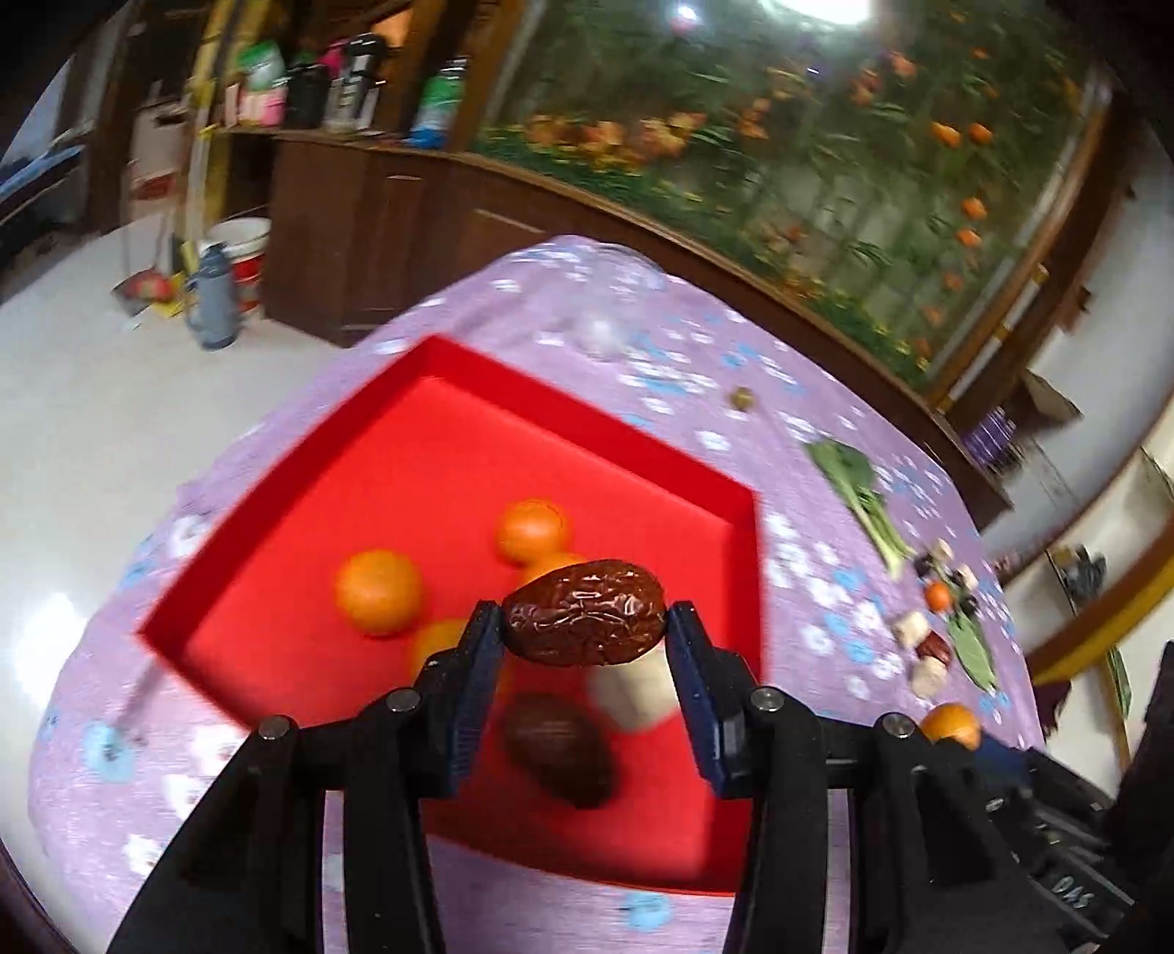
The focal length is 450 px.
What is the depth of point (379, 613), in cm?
14.8
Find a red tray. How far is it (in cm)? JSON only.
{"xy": [417, 465], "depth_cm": 22.7}
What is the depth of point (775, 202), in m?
1.054
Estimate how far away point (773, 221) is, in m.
1.095
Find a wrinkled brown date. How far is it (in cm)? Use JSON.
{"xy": [601, 610], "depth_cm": 11.0}
